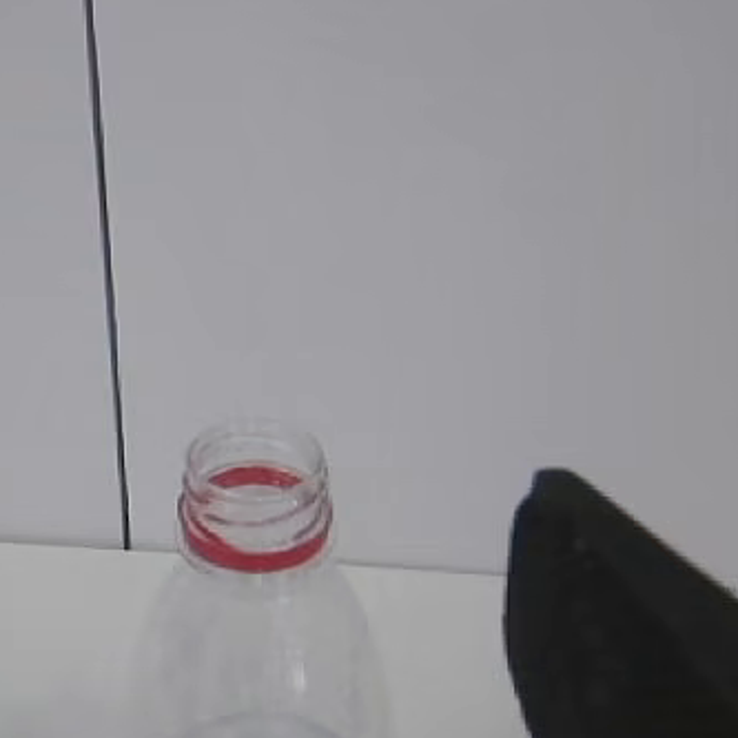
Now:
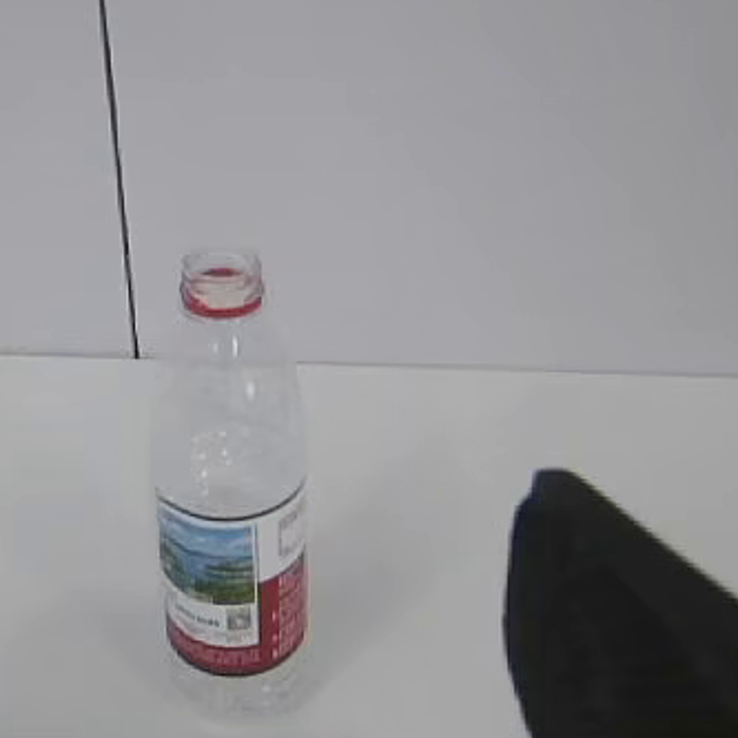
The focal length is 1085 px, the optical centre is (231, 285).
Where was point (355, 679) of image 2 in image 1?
out of view
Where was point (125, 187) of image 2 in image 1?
[116, 321]
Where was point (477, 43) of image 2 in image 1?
[607, 130]
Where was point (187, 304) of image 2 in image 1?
[192, 540]
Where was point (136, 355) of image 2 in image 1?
[126, 546]
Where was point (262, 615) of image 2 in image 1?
out of view
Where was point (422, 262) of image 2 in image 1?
[520, 430]
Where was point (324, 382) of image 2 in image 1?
[383, 592]
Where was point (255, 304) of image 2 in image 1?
[315, 545]
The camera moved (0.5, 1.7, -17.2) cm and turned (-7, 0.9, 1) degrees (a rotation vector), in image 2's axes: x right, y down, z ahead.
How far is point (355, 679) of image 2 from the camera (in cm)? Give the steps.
Same point in image 1: out of view, so can't triangulate
Depth ≈ 49.9 cm
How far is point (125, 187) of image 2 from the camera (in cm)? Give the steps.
Same point in image 1: (116, 321)
Lens distortion: small
Corrected for the turn = (116, 321) rotated by (7, -0.9, -1) degrees = (98, 190)
Parallax in x = 98 − 125 = -27 px
Pixels from centre = 98 − 231 = -133 px
Depth = (focal length × move right − pixels from centre × move ahead) ÷ parallax = (1085 × 0.5 − (-133) × (-17.2)) ÷ (-27) = (542.5 − 2287.6) ÷ (-27) = -1745.1 ÷ (-27) = 64.6 cm
